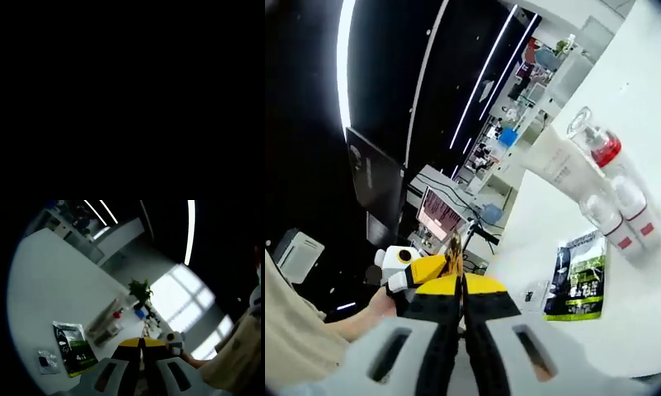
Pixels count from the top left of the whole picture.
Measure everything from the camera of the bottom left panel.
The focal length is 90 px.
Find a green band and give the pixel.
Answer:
(73,349)

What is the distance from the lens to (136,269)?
2780 mm

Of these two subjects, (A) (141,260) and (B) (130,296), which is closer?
(B) (130,296)

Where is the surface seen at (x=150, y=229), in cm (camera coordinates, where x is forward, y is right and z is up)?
(211.1, 38.3, 231.7)

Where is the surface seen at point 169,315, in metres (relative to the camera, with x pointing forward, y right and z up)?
(2.244, 0.833, -0.404)

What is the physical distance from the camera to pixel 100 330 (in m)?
0.273

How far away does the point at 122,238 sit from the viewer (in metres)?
2.148

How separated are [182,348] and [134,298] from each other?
0.905m

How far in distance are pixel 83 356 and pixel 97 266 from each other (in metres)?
1.111

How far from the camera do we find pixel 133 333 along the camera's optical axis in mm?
589

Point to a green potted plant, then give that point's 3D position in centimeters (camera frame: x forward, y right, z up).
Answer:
(141,292), at (108.9, 3.0, 10.6)

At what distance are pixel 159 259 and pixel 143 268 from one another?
63.8cm

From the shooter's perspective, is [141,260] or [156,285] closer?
[156,285]

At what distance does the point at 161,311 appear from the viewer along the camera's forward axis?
92.09 inches

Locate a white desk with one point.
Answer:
(49, 286)

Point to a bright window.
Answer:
(183,300)

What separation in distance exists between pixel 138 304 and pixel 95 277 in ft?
2.183

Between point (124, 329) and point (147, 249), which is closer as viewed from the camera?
point (124, 329)

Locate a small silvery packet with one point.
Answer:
[46,360]

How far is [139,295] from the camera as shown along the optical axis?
1.065 meters

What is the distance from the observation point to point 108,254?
2364 millimetres

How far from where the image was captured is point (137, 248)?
2955 millimetres
